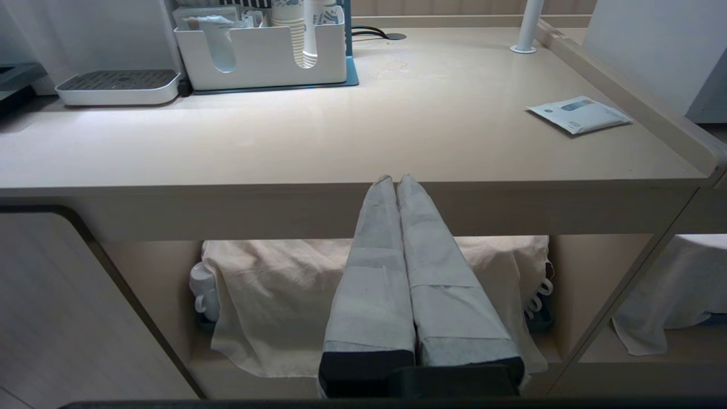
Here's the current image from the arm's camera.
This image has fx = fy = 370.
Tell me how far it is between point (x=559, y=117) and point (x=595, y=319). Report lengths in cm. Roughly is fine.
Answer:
Around 39 centimetres
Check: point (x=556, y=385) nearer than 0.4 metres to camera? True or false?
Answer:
False
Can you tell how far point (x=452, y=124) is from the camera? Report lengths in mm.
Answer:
Around 560 millimetres
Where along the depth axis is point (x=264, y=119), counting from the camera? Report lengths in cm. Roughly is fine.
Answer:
Around 58 centimetres
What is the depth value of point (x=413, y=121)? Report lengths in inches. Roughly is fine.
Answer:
Around 22 inches
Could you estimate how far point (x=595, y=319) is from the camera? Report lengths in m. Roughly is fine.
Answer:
Around 0.68 metres
